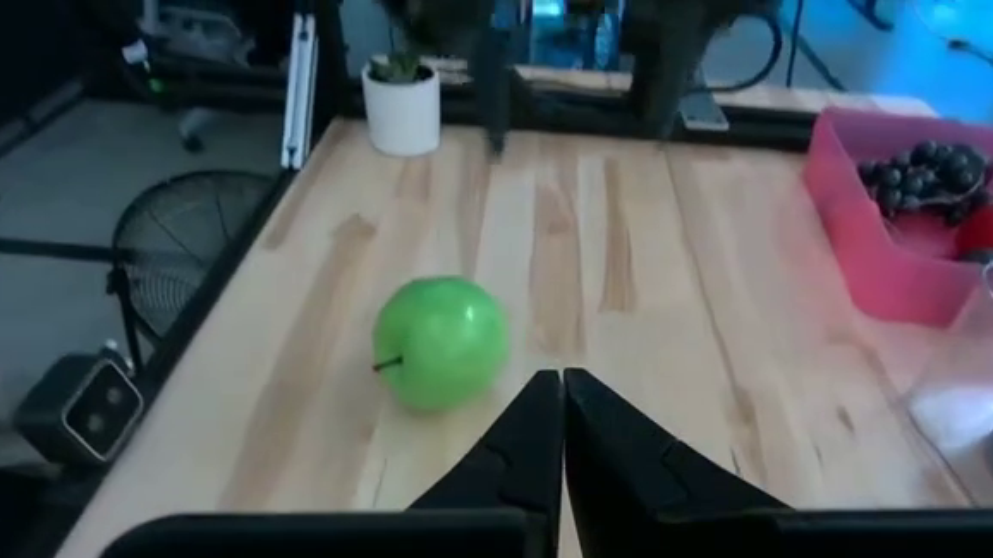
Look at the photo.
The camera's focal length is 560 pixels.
The green apple near (440,328) measures 8.0 cm across.
The estimated depth of the green apple near (440,328) from the camera is 31.9 cm.
